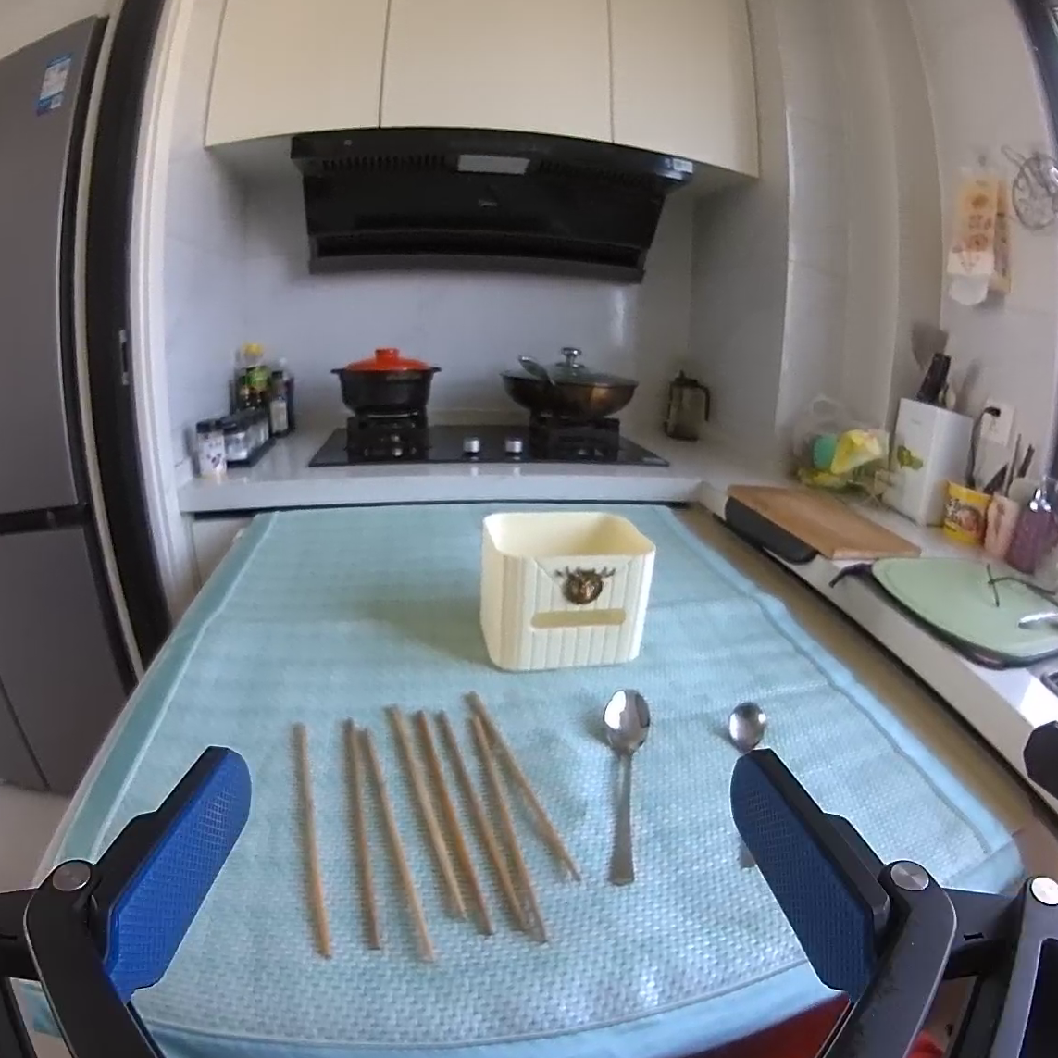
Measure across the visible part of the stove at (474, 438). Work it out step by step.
True size ≈ 69.5 cm
Edge pixels: (328, 439), (626, 438)
Apparent size = √((626 - 328)² + (439 - 438)²) = 298 px
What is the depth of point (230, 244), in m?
1.108
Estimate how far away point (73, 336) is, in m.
0.734
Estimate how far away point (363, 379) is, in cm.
113.9
